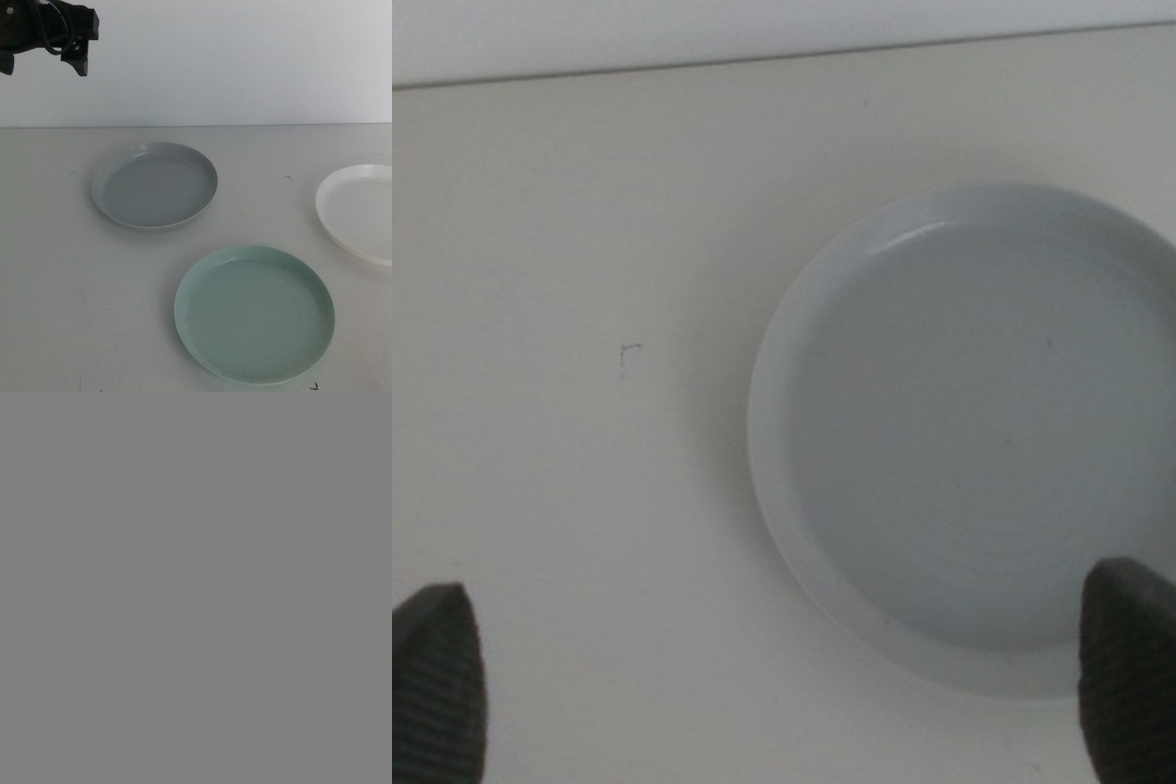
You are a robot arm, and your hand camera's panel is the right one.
Tell me whether the grey bowl at (1014, 431) sits left of the fingers. Yes or no?
Answer: no
How far should the end effector advance along its axis to be level with the grey bowl at (1014, 431)? Answer in centimetres. Leave out the unit.
Answer: 24.5
